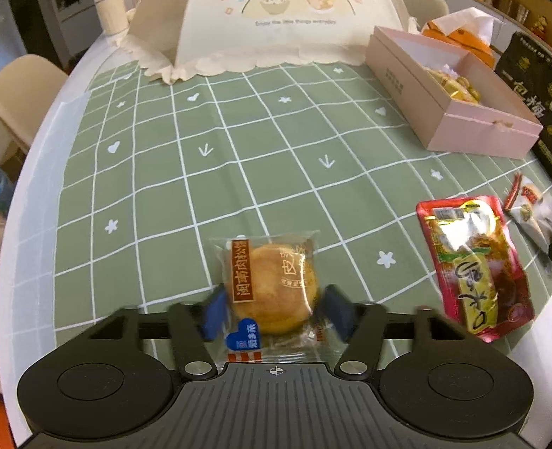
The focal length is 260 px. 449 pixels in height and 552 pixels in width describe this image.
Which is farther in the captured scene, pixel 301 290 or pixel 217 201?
pixel 217 201

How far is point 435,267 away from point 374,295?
0.056 meters

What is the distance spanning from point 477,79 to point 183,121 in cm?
45.0

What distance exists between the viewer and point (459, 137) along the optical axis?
213 millimetres

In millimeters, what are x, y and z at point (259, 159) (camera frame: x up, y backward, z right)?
(55, -219, -14)

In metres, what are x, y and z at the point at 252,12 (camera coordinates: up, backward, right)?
(0.297, -0.280, -0.032)

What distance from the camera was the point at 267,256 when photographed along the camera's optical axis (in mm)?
143

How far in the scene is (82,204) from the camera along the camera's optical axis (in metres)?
0.198

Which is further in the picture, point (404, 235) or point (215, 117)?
point (215, 117)

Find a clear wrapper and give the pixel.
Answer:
(269, 287)

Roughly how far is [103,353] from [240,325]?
7.4 centimetres

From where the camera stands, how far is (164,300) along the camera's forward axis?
156mm

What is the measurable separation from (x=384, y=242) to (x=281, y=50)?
0.977ft

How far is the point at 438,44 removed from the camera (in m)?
0.281

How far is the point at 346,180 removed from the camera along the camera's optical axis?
20.8 cm

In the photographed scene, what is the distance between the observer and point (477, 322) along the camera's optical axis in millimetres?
134

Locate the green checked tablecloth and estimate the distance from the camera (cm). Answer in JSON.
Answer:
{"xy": [162, 206], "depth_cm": 19.4}

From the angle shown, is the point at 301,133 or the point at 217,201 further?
the point at 301,133

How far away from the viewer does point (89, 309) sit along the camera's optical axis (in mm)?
151
